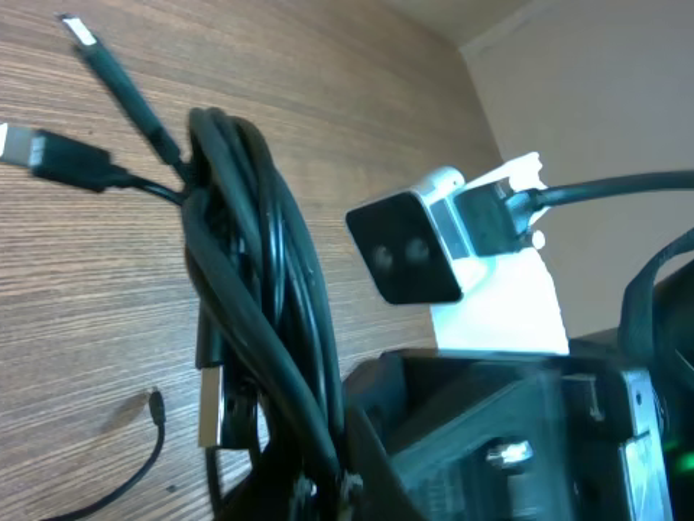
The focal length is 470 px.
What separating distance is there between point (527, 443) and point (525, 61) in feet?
2.95

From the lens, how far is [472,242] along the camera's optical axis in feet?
0.48

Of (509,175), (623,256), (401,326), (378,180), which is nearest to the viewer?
(509,175)

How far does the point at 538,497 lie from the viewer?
121 mm

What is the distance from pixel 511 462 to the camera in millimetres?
120

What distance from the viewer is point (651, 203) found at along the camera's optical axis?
0.74 m

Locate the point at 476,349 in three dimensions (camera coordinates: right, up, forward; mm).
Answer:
(43, -29, 156)

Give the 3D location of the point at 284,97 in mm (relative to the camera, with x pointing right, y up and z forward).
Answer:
(-61, 156, 448)

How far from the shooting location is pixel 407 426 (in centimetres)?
11.9

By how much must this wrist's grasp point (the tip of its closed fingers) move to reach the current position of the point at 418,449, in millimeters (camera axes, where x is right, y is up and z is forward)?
(21, -10, 14)

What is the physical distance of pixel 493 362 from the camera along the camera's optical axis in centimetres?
13.6

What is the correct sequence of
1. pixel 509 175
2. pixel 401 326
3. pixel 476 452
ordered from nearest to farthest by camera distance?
1. pixel 476 452
2. pixel 509 175
3. pixel 401 326

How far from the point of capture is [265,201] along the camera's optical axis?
0.08 m

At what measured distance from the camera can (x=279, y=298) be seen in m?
0.08

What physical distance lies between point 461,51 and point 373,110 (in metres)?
0.46

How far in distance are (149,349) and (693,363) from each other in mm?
256

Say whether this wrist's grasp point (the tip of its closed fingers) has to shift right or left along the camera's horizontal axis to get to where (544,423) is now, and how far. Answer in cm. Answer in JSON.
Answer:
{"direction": "right", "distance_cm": 5.6}

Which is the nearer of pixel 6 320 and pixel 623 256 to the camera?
pixel 6 320

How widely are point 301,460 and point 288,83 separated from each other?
443 millimetres

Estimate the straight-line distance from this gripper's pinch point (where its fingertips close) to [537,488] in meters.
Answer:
0.06

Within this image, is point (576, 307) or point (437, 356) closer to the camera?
point (437, 356)

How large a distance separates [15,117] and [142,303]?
0.412ft

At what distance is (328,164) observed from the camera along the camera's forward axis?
46.7 centimetres

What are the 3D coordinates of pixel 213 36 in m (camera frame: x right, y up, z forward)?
(-0.116, 0.193, 0.399)

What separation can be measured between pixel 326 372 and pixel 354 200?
0.41m

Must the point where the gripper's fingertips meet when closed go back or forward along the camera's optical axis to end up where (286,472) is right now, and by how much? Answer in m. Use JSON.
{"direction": "back", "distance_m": 0.030}
